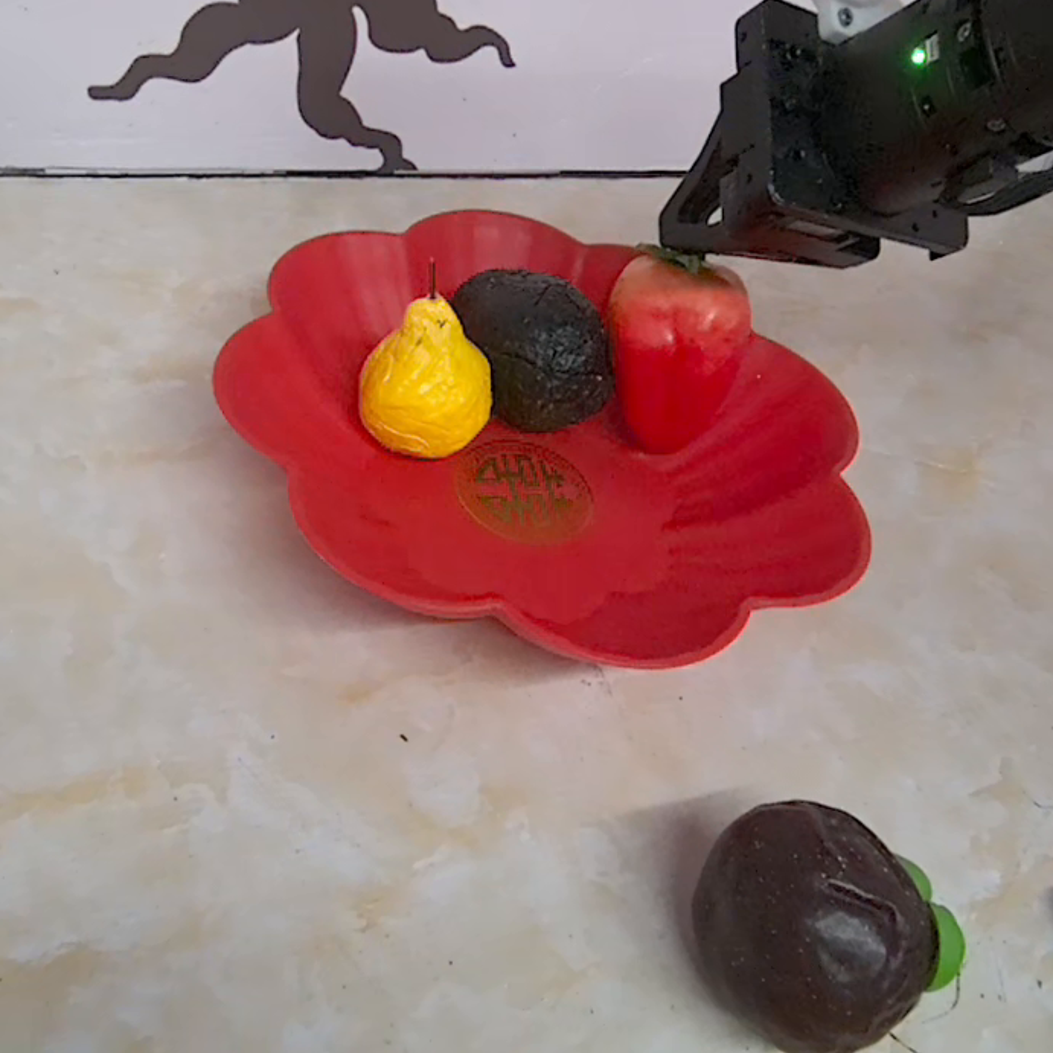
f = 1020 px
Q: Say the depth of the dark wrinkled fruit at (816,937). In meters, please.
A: About 0.26 meters
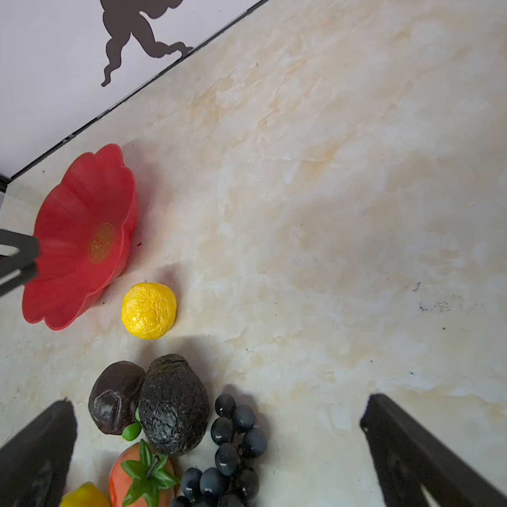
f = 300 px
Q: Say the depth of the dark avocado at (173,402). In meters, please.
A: About 0.24 meters
